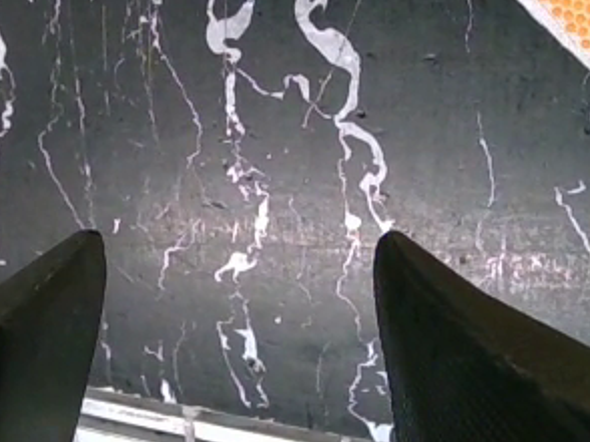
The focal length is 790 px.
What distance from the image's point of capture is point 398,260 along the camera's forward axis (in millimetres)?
130

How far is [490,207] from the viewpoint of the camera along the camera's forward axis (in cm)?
30.1

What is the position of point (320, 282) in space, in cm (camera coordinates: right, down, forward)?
(1.0, 2.5, 33.8)

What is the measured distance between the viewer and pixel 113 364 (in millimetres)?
395

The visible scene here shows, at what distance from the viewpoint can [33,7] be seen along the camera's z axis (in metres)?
0.341

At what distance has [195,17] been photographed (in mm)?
316

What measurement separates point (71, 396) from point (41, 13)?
0.859 feet

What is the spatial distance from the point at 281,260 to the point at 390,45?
4.09 inches

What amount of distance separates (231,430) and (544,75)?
21.8cm

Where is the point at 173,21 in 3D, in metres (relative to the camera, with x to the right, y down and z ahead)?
(-0.051, -0.083, 0.320)

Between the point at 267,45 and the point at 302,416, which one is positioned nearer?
the point at 267,45

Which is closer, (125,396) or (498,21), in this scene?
(498,21)

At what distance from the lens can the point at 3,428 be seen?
0.292ft

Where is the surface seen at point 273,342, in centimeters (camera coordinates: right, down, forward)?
(-1.0, 5.3, 35.7)

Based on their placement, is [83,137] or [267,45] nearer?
[267,45]

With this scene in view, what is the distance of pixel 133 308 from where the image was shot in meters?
0.379

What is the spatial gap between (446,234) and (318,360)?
0.277ft

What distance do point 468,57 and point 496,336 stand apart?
20.7 cm

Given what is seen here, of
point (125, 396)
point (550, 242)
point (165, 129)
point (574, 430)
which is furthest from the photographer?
point (125, 396)

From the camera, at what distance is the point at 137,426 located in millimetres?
404

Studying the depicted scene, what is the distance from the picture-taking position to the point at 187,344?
1.228ft

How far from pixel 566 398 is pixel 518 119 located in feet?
0.741

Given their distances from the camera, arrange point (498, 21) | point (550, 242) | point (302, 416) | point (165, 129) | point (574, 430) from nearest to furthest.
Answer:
point (574, 430) → point (498, 21) → point (550, 242) → point (165, 129) → point (302, 416)
